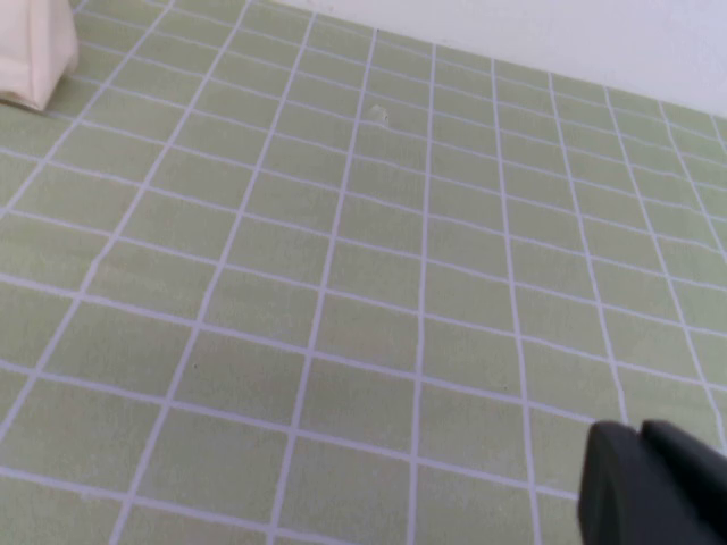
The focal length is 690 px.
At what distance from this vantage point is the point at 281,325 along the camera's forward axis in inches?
12.14

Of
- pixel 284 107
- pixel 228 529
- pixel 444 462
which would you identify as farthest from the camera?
pixel 284 107

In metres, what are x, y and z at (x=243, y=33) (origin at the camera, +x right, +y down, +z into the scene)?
(-0.082, -0.178, 0.486)

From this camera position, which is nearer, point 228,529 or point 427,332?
point 228,529

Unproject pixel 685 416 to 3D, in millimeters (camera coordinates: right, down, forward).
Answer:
(157, 62, 336)

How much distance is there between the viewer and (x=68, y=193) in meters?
0.331

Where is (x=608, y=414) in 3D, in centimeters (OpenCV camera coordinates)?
(11.5, 6.0, 32.3)

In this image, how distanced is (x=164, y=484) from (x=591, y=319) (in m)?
0.235

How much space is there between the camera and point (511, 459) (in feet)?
0.954

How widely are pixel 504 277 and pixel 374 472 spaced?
0.150 m

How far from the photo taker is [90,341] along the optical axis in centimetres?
27.6

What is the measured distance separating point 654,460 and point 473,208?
32.2 cm

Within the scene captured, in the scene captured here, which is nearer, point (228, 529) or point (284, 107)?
point (228, 529)

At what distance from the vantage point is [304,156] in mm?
404

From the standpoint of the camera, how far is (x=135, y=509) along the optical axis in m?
0.235

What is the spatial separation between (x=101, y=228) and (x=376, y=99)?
0.735 feet

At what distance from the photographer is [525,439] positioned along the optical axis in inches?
11.81

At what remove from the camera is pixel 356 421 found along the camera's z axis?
0.283m

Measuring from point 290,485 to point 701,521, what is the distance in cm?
18.9

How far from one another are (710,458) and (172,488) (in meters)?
0.190

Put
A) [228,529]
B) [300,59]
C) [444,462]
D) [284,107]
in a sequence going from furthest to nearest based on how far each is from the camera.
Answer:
[300,59] → [284,107] → [444,462] → [228,529]

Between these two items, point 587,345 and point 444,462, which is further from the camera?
point 587,345

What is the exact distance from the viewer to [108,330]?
0.926ft
